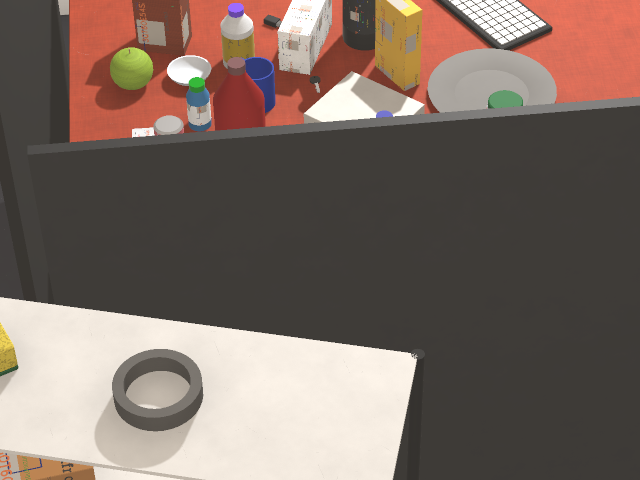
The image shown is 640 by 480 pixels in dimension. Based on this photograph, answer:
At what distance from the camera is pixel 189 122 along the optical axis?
10.447 feet

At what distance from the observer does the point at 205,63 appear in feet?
10.824

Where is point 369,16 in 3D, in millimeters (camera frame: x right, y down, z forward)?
(96, -435, 3292)

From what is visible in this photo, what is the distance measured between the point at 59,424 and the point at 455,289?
1.044m

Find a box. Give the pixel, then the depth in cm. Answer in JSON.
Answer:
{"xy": [398, 41], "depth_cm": 319.6}

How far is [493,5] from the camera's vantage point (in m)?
3.420

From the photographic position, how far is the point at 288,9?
10.794ft

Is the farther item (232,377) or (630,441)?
(630,441)

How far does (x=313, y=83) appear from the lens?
3.278 m

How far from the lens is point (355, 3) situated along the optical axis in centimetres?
327.4

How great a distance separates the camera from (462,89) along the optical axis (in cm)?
325.5

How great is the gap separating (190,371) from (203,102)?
1.290 metres

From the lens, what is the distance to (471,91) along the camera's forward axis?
3251mm

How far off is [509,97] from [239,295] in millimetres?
656

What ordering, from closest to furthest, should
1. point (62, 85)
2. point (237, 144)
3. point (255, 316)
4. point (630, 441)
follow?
1. point (237, 144)
2. point (255, 316)
3. point (630, 441)
4. point (62, 85)

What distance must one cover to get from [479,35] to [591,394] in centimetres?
78.3

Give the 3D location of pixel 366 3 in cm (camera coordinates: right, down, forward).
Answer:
(9.0, -45.7, 326.9)

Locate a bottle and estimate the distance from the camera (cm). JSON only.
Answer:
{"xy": [198, 105], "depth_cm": 314.1}

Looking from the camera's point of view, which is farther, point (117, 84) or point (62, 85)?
point (62, 85)
